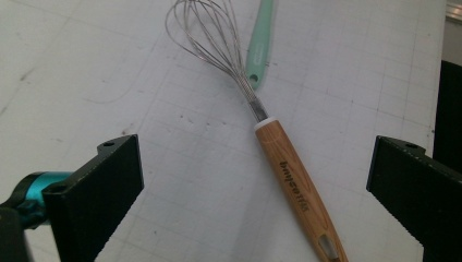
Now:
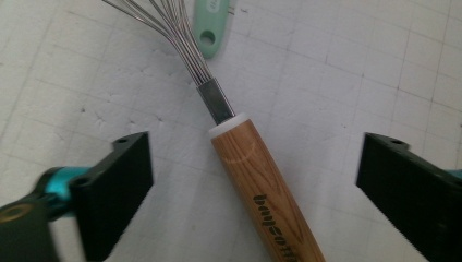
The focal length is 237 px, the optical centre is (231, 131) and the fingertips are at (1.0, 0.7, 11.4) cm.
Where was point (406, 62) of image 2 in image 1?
[383, 94]
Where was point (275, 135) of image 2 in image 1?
[294, 135]
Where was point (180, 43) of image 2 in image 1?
[238, 80]
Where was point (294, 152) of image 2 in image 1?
[307, 146]
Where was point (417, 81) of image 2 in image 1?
[392, 105]
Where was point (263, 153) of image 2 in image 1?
[286, 138]
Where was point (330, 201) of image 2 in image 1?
[332, 179]
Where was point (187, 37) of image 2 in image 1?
[242, 76]
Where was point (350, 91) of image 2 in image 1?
[344, 110]
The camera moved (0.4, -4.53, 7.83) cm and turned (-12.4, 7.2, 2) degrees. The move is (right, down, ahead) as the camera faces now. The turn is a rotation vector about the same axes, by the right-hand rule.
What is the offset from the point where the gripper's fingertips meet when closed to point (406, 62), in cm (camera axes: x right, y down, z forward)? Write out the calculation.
Match in image 1: (383, 94)
Lens distortion: small
Corrected for the turn = (383, 94) rotated by (12.4, -7.2, -2) degrees = (349, 38)
Parallax in x = 349 - 406 = -57 px
Pixels from centre = 349 - 231 = 118 px
Depth = (focal length · move right - pixels from centre · move ahead) / parallax = (237 · 0.4 - 118 · 7.83) / (-57) = (94.8 - 923.94) / (-57) = -829.14 / (-57) = 14.5 cm
Right of the camera ≈ 10.9 cm
Down from the camera ≈ -4.2 cm
From the fingertips = (right, down, depth) - fingertips = (10.9, -4.2, 14.5) - (1.0, 0.7, 11.4) = (9.9, -4.9, 3.1) cm
Would closing now pinch that exact spot? no
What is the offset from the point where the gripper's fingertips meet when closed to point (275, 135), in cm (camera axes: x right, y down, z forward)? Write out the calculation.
Match in image 1: (294, 135)
Lens distortion: small
Corrected for the turn = (294, 135) rotated by (12.4, -7.2, -2) degrees = (263, 82)
Parallax in y = 82 - 135 = -53 px
Pixels from centre = 82 - 131 = -49 px
Depth = (focal length · move down - pixels from centre · move ahead) / parallax = (237 · (-4.53) - (-49) · 7.83) / (-53) = (-1073.61 - (-383.67)) / (-53) = -689.94 / (-53) = 13.0 cm
Right of the camera = (x - centre x) · depth / focal length = (275 - 231) · 13.0 / 237 = 2.4 cm
Down from the camera = (y - centre y) · depth / focal length = (135 - 131) · 13.0 / 237 = 0.2 cm
From the fingertips = (right, down, depth) - fingertips = (2.4, 0.2, 13.0) - (1.0, 0.7, 11.4) = (1.4, -0.5, 1.6) cm
Would closing now pinch that exact spot? no
